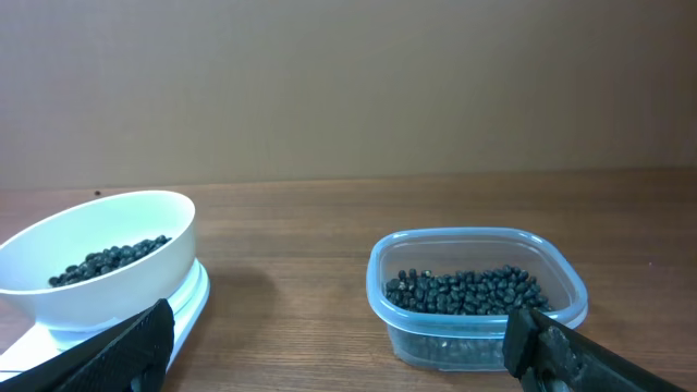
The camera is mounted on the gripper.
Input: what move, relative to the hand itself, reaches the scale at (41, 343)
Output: Left by 27.0 centimeters, down by 17.7 centimeters, forward by 15.4 centimeters.
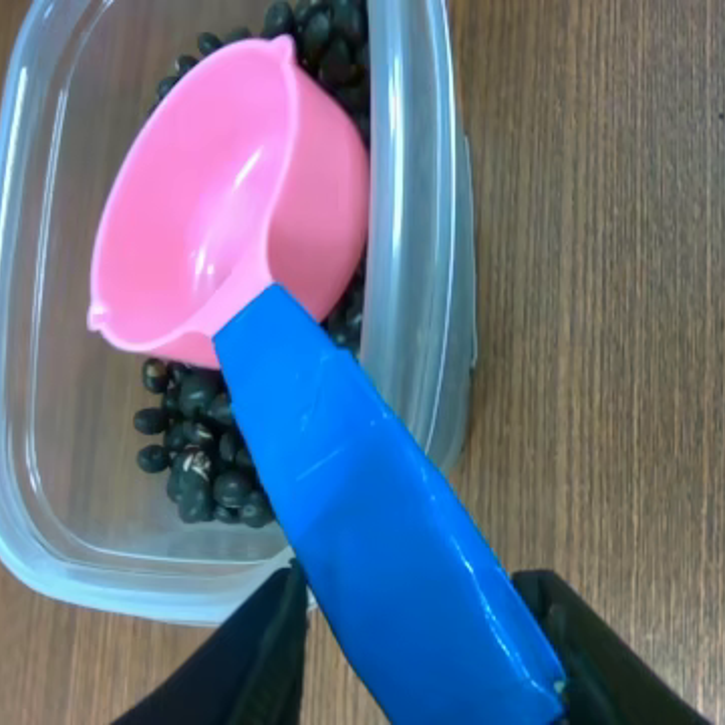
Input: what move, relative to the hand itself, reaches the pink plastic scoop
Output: Left by 4.3 centimeters, up by 5.5 centimeters, forward by 9.0 centimeters.
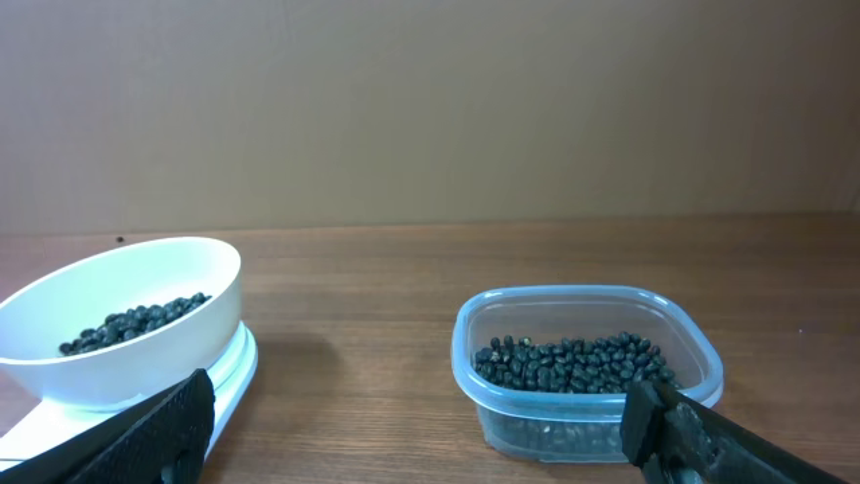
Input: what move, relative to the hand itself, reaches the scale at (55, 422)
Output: Left by 26.9 centimeters, down by 17.8 centimeters, forward by 15.6 centimeters.
